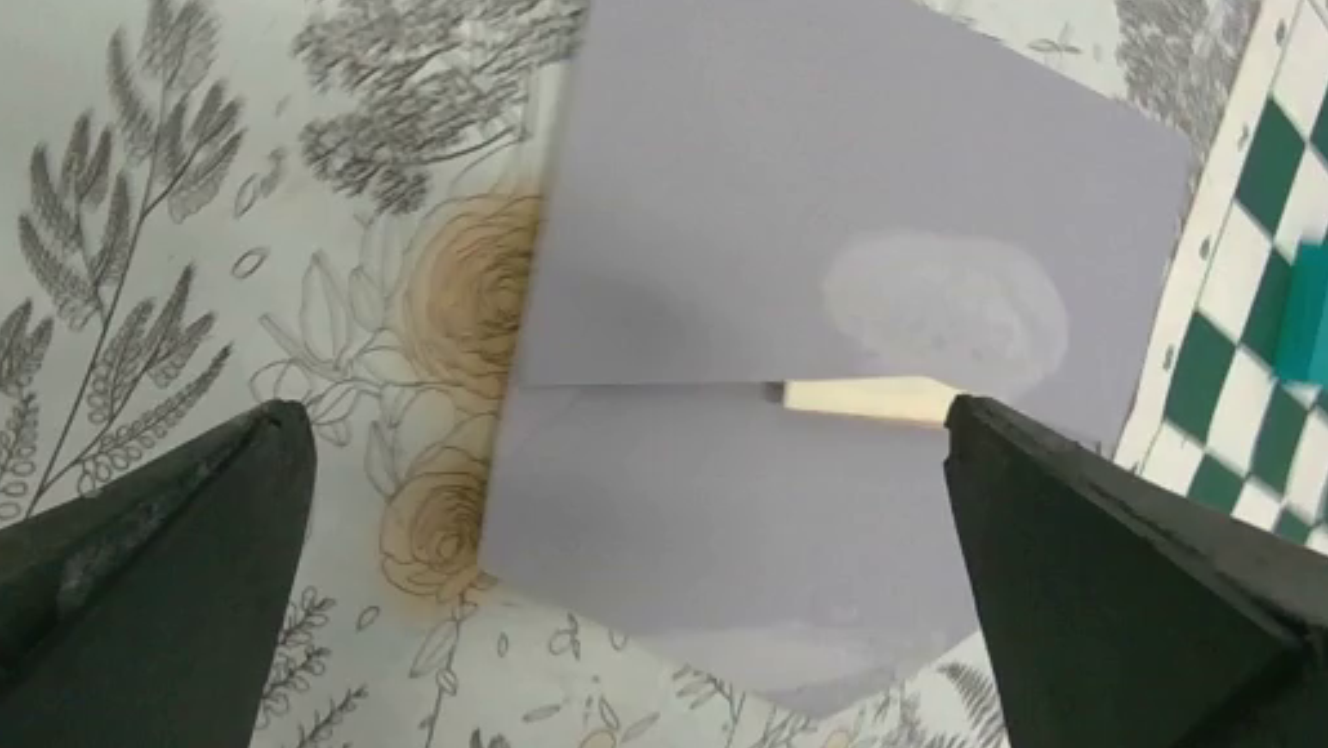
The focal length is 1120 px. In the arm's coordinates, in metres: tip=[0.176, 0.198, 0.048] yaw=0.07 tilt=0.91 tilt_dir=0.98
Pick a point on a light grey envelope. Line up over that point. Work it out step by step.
Light grey envelope: pixel (852, 199)
Where the gripper would land: (434, 346)
Gap right in the image ≈ 0.101 m
Gap up in the image ≈ 0.017 m
Image right, in the arm's axes = (cos(yaw), sin(yaw)) = (cos(0.07), sin(0.07)) = (0.998, 0.070)
Image up, in the arm's axes = (-sin(yaw), cos(yaw)) = (-0.070, 0.998)
Move = gap right · image right + gap up · image up = 0.101 · (0.998, 0.070) + 0.017 · (-0.070, 0.998) = (0.100, 0.024) m
New position = tip + move = (0.176, 0.198) + (0.100, 0.024) = (0.276, 0.222) m
Distance to move = √(0.100² + 0.024²) = 0.103 m
Lined up to begin with (within 0.02 m)? 0.103 ≥ 0.02, so no
